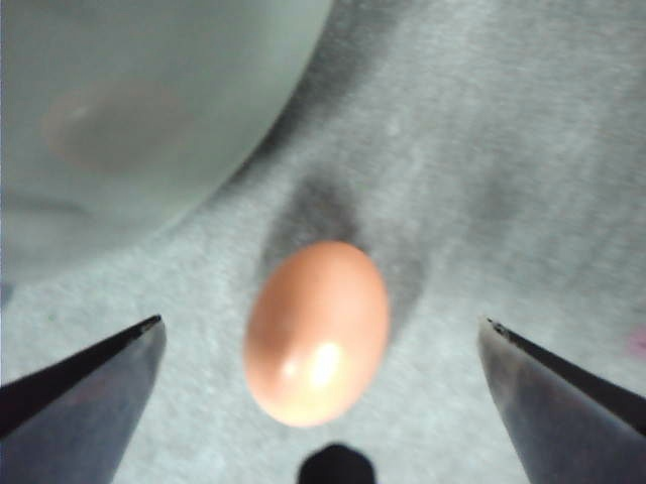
**How far left/right must the TCP travel to sit in line with the egg @ column 317, row 328? Reply in plain English.**
Just about 4 millimeters left.

**Where along the depth axis is the egg @ column 317, row 328, counting from the camera? Reply in plain English.**
About 129 millimeters from the camera.

